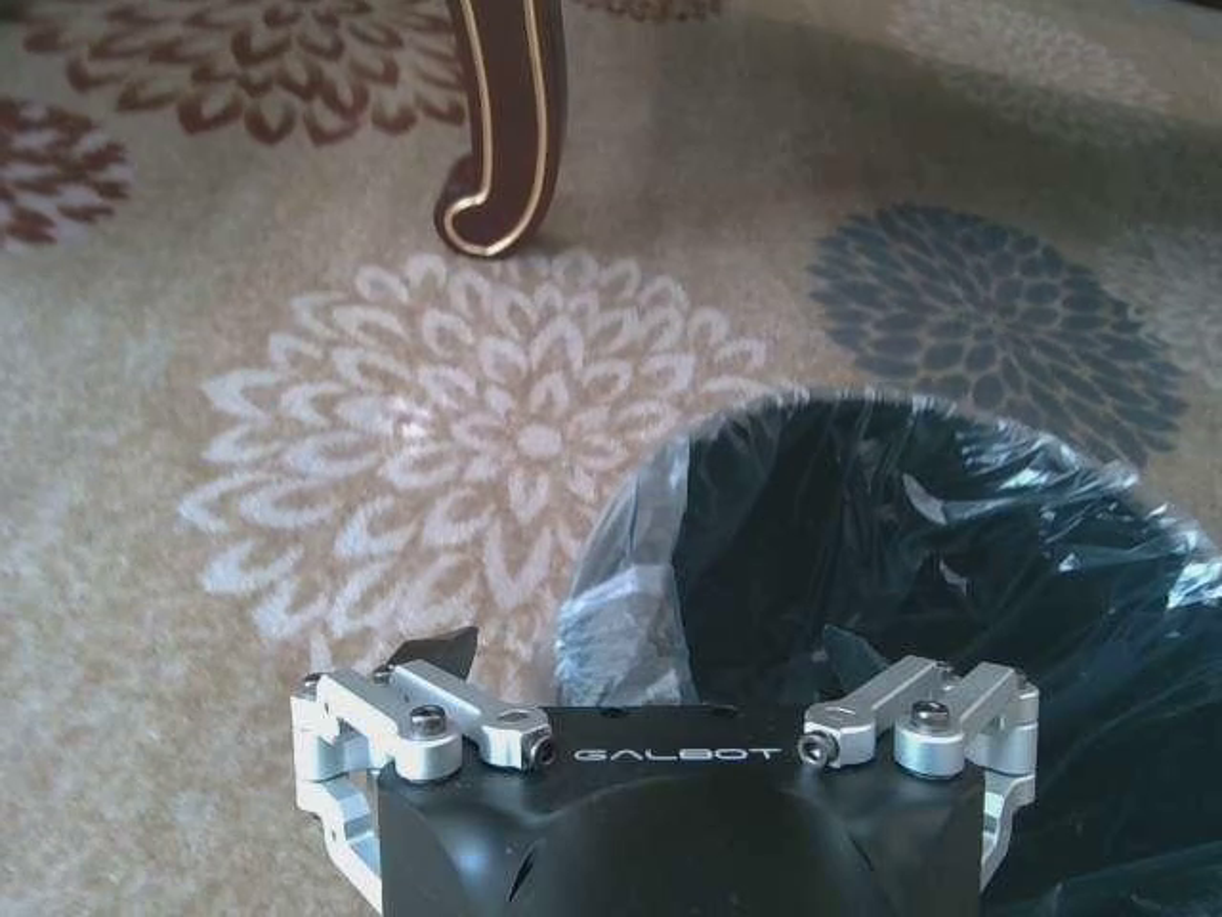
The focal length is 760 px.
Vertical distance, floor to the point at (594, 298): 0.0 cm
